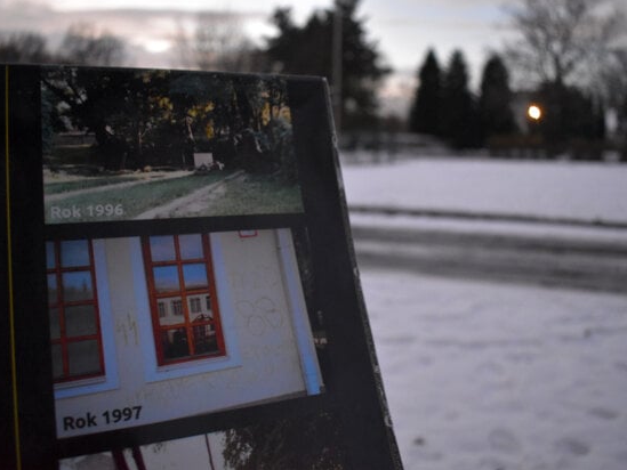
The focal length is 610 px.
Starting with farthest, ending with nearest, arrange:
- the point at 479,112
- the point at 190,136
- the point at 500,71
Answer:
the point at 479,112 > the point at 500,71 > the point at 190,136

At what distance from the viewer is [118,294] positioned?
1553mm

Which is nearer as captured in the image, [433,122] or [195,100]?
[195,100]

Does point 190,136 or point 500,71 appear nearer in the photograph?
point 190,136

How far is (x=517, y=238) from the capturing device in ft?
33.9

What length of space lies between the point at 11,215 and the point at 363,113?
43.5 meters

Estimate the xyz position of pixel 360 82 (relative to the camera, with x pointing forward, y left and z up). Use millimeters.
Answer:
(43253, -3322, 10809)

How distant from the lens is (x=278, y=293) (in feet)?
5.70

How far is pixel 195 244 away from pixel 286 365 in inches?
16.5

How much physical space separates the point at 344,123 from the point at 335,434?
140 ft

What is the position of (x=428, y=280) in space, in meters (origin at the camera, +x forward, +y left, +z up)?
(7.29, -1.38, -0.54)

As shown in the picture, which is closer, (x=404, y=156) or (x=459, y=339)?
(x=459, y=339)

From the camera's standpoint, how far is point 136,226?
5.22 ft

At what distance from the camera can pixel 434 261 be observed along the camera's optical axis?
8.49 m

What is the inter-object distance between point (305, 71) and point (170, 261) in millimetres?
37079

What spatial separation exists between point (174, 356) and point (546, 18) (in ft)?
118

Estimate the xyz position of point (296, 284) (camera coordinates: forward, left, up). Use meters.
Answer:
(1.76, 0.05, -0.14)

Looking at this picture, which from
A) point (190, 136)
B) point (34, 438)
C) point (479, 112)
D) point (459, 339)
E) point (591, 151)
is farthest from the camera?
point (479, 112)

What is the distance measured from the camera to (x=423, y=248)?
31.3 feet

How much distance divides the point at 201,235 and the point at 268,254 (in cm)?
20

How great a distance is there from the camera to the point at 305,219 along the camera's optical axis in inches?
70.8

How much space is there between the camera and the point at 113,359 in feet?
5.00

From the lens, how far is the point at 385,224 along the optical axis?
11903mm
